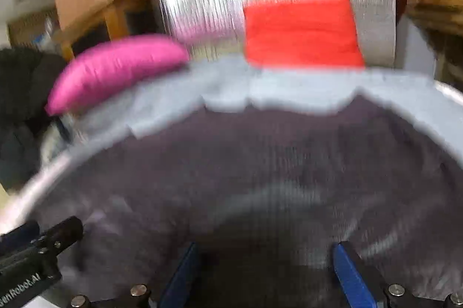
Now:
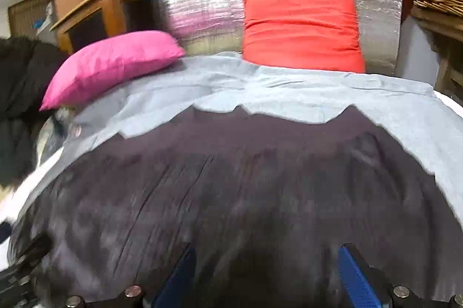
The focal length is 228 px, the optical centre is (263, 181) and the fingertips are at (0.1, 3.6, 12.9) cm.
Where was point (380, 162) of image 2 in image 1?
[395, 143]
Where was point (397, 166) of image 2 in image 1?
[414, 146]
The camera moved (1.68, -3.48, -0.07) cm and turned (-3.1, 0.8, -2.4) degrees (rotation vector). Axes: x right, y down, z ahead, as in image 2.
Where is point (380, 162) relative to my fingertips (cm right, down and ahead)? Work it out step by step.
Match in image 1: (395, 143)
Lens distortion: too large to triangulate
Estimated depth ≈ 20.8 cm
Right of the camera ≈ 11.8 cm
Down from the camera ≈ -2.0 cm
From the fingertips = (right, down, depth) - fingertips = (11.8, -2.0, 20.8) - (0.1, 3.6, 12.9) = (11.7, -5.6, 7.9) cm
Between the fingers? no
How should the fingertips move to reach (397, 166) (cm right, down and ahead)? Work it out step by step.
Match in image 1: (414, 146)
Lens distortion: too large to triangulate
Estimated depth ≈ 19.7 cm
Right of the camera ≈ 13.3 cm
Down from the camera ≈ -1.5 cm
From the fingertips = (right, down, depth) - fingertips = (13.3, -1.5, 19.7) - (0.1, 3.6, 12.9) = (13.2, -5.1, 6.8) cm
Between the fingers? no
